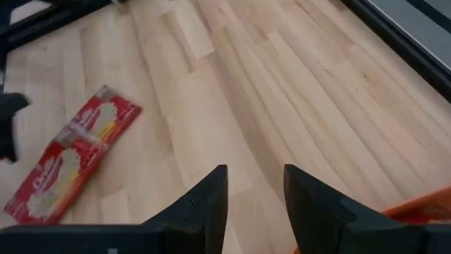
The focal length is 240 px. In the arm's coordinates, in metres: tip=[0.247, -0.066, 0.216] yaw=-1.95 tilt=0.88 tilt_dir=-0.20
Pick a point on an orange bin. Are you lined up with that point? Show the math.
Orange bin: at (449, 203)
Spot straight below the gripper: (283, 230)
Offset right in the image ≈ 0.170 m
Offset up in the image ≈ 0.015 m
Image right, in the arm's axes = (cos(yaw), sin(yaw)) = (cos(-1.95), sin(-1.95)) = (-0.370, -0.929)
Image up, in the arm's axes = (-sin(yaw), cos(yaw)) = (0.929, -0.370)
Move = offset right × image right + offset up × image up = 0.170 × (-0.370, -0.929) + 0.015 × (0.929, -0.370) = (-0.049, -0.163) m
Goal = tip + move = (0.247, -0.066) + (-0.049, -0.163) = (0.198, -0.229) m
Distance to move = √((-0.049)² + (-0.163)²) = 0.170 m
Lined up (within 0.02 m)? 0.170 ≥ 0.02, so no
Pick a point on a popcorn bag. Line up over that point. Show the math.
Popcorn bag: at (37, 206)
Spot straight below the gripper: (283, 230)
Offset right in the image ≈ -0.378 m
Offset up in the image ≈ 0.042 m
Image right, in the arm's axes = (cos(yaw), sin(yaw)) = (cos(-1.95), sin(-1.95)) = (-0.370, -0.929)
Image up, in the arm's axes = (-sin(yaw), cos(yaw)) = (0.929, -0.370)
Move = offset right × image right + offset up × image up = -0.378 × (-0.370, -0.929) + 0.042 × (0.929, -0.370) = (0.179, 0.336) m
Goal = tip + move = (0.247, -0.066) + (0.179, 0.336) = (0.426, 0.270) m
Distance to move = √(0.179² + 0.336²) = 0.381 m
Lined up to begin with (within 0.02 m)? 0.381 ≥ 0.02, so no
